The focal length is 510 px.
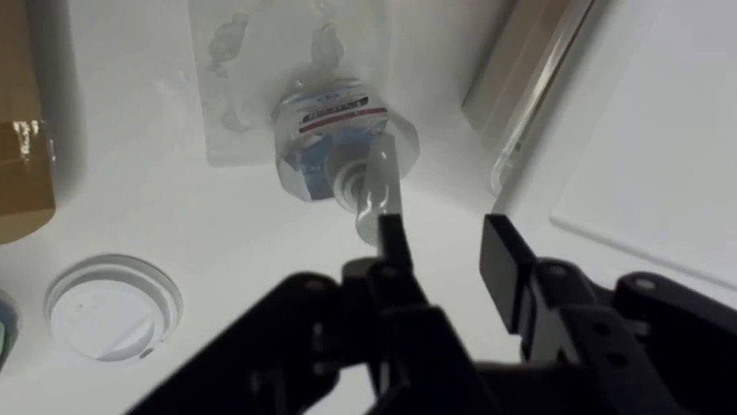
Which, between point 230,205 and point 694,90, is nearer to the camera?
point 694,90

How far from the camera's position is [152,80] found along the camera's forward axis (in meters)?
0.318

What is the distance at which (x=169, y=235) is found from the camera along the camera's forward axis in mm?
365

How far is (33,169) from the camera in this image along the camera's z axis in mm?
284

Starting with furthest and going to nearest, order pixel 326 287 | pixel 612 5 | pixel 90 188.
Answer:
pixel 90 188, pixel 612 5, pixel 326 287

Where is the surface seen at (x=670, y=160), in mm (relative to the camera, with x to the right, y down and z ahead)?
(156, -24, 272)

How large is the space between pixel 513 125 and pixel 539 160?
0.022 metres

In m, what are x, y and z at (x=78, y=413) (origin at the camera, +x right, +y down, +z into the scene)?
(-0.235, 0.167, 0.414)

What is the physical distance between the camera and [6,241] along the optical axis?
12.04 inches

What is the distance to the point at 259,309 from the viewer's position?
4.35 inches

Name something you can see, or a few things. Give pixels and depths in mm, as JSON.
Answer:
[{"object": "translucent sheet", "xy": [274, 42], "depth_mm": 323}]

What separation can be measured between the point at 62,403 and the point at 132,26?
303mm

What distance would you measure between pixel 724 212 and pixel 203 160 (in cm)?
31.6

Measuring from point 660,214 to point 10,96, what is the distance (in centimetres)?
35.1

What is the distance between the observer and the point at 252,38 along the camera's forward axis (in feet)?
1.048

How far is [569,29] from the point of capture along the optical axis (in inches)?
9.71

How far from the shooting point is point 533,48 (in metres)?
0.296

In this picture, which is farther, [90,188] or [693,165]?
[90,188]
